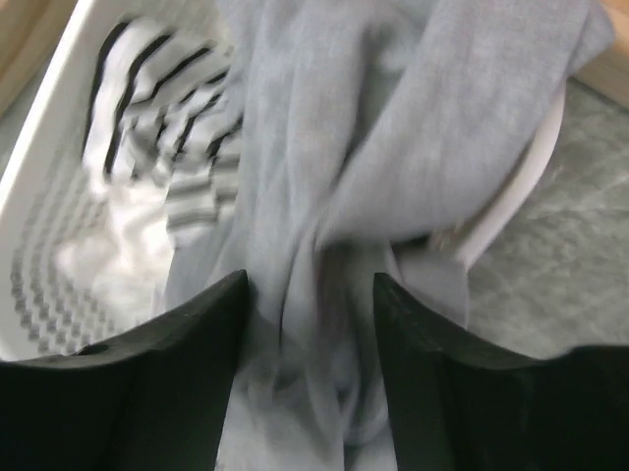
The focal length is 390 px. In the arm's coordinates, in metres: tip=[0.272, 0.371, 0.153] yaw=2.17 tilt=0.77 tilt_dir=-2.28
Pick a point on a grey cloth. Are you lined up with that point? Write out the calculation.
Grey cloth: pixel (393, 147)
Where the gripper would land if lowered straight down: (308, 281)
Gap right in the picture: about 0.032 m
Gap up in the picture: about 0.049 m
Picture right, in the arm's axes = (cos(yaw), sin(yaw)) = (cos(2.17), sin(2.17)) = (-0.564, 0.826)
Picture up, in the arm's axes = (-sin(yaw), cos(yaw)) = (-0.826, -0.564)
Move = gap right * picture right + gap up * picture up = 0.032 * (-0.564, 0.826) + 0.049 * (-0.826, -0.564) = (-0.059, -0.001) m
Goal = tip + move = (0.272, 0.371) + (-0.059, -0.001) = (0.213, 0.370) m
Distance to move = sqrt((-0.059)^2 + (-0.001)^2) = 0.059 m
Lined up (within 0.02 m)? 0.059 >= 0.02, so no
